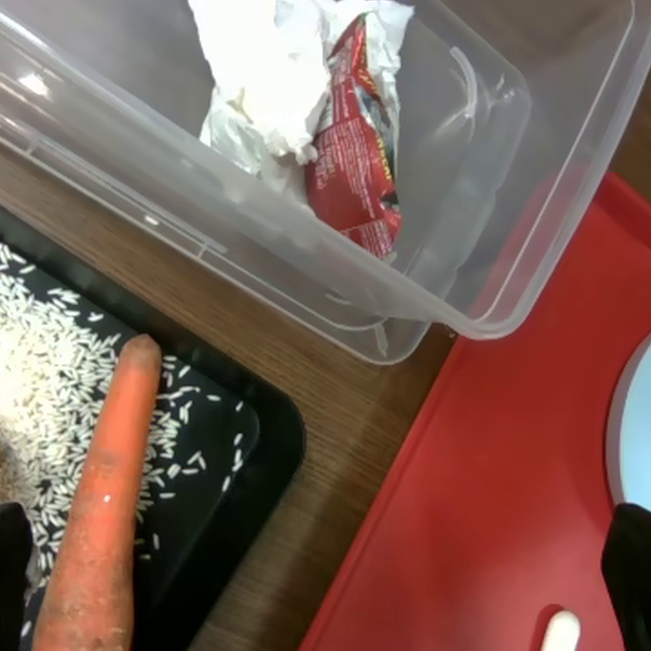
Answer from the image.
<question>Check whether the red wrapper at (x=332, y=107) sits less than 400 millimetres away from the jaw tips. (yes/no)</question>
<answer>yes</answer>
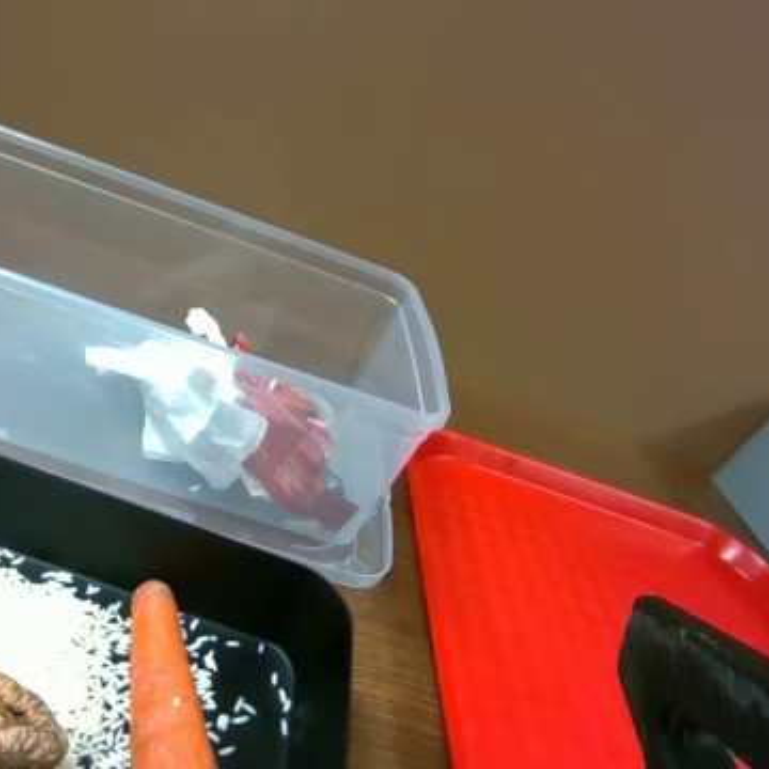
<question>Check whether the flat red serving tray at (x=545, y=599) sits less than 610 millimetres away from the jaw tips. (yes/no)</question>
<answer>yes</answer>
